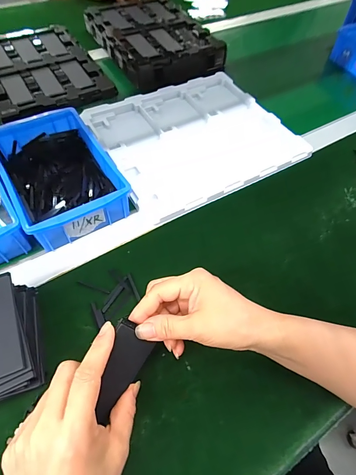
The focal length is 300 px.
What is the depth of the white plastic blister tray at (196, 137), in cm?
53.2
